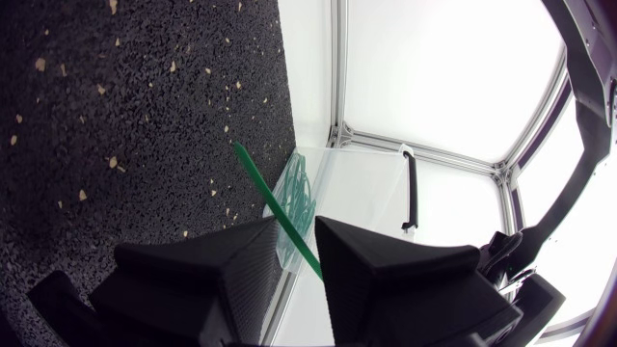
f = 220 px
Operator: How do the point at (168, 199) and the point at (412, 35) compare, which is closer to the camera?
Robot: Should be the point at (168, 199).
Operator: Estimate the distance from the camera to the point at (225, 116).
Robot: It's roughly 0.154 meters from the lens.
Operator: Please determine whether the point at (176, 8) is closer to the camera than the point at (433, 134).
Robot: Yes
